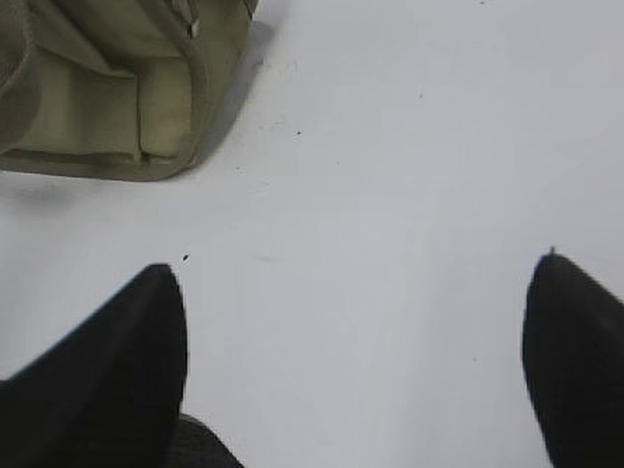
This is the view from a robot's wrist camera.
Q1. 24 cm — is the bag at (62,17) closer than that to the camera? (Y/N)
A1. N

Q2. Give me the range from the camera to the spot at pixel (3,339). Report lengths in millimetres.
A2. 432

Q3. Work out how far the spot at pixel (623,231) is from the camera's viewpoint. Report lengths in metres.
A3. 0.401

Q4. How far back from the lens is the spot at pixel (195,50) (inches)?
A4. 16.6

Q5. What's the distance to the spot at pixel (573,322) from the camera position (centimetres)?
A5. 9.6

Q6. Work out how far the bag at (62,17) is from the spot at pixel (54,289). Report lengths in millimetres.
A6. 166

